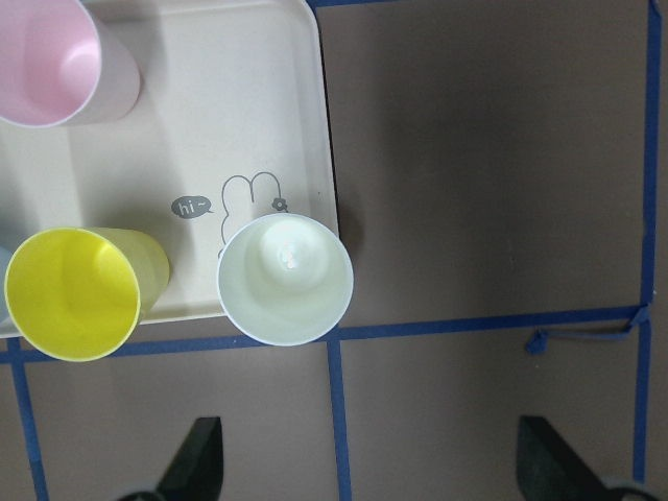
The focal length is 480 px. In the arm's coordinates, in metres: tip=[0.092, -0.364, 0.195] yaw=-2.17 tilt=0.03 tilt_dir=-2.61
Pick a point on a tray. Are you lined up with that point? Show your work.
Tray: at (221, 146)
Spot straight below the gripper: (349, 295)
Gap right in the picture ≈ -0.089 m
Gap up in the picture ≈ 0.110 m
Picture right, in the arm's axes = (cos(yaw), sin(yaw)) = (cos(-2.17), sin(-2.17)) = (-0.564, -0.826)
Picture up, in the arm's axes = (-sin(yaw), cos(yaw)) = (0.826, -0.564)
Move = gap right × picture right + gap up × picture up = -0.089 × (-0.564, -0.826) + 0.110 × (0.826, -0.564) = (0.141, 0.011) m
Goal = tip + move = (0.092, -0.364) + (0.141, 0.011) = (0.233, -0.353) m
Distance to move = √(0.141² + 0.011²) = 0.141 m
Lined up (within 0.02 m)? 0.141 ≥ 0.02, so no
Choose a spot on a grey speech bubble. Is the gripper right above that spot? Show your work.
Grey speech bubble: at (189, 208)
Spot straight below the gripper: (349, 295)
Gap right in the picture ≈ -0.114 m
Gap up in the picture ≈ 0.068 m
Picture right, in the arm's axes = (cos(yaw), sin(yaw)) = (cos(-2.17), sin(-2.17)) = (-0.564, -0.826)
Picture up, in the arm's axes = (-sin(yaw), cos(yaw)) = (0.826, -0.564)
Move = gap right × picture right + gap up × picture up = -0.114 × (-0.564, -0.826) + 0.068 × (0.826, -0.564) = (0.120, 0.056) m
Goal = tip + move = (0.092, -0.364) + (0.120, 0.056) = (0.212, -0.308) m
Distance to move = √(0.120² + 0.056²) = 0.132 m
Lined up (within 0.02 m)? 0.132 ≥ 0.02, so no
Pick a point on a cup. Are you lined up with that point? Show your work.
Cup: at (79, 284)
Spot straight below the gripper: (349, 295)
Gap right in the picture ≈ -0.179 m
Gap up in the picture ≈ 0.021 m
Picture right, in the arm's axes = (cos(yaw), sin(yaw)) = (cos(-2.17), sin(-2.17)) = (-0.564, -0.826)
Picture up, in the arm's axes = (-sin(yaw), cos(yaw)) = (0.826, -0.564)
Move = gap right × picture right + gap up × picture up = -0.179 × (-0.564, -0.826) + 0.021 × (0.826, -0.564) = (0.118, 0.136) m
Goal = tip + move = (0.092, -0.364) + (0.118, 0.136) = (0.210, -0.228) m
Distance to move = √(0.118² + 0.136²) = 0.180 m
Lined up (within 0.02 m)? 0.180 ≥ 0.02, so no
